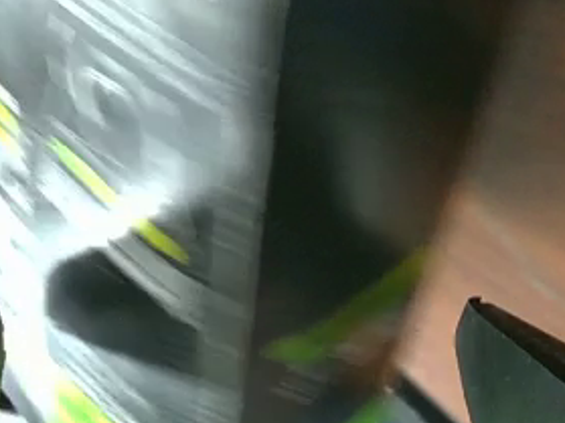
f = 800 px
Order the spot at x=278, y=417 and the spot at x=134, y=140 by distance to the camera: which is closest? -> the spot at x=134, y=140
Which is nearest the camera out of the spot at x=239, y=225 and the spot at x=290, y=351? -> the spot at x=239, y=225
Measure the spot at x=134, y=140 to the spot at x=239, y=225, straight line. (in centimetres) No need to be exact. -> 2 centimeters
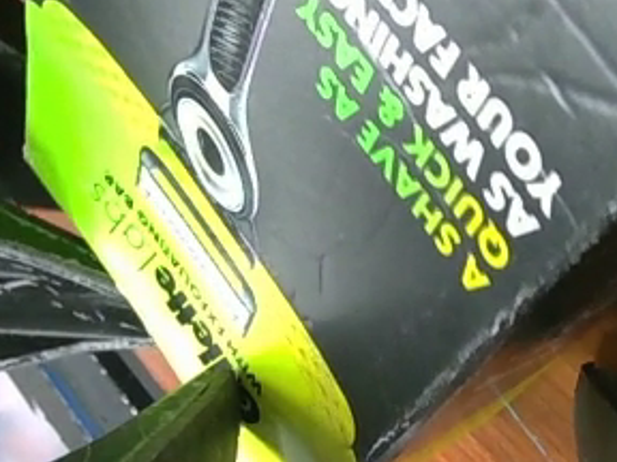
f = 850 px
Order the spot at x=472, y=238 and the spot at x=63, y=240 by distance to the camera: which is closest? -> the spot at x=472, y=238
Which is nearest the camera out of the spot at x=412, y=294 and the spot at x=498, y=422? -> the spot at x=412, y=294
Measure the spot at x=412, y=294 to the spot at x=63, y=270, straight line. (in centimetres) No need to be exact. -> 10 centimeters
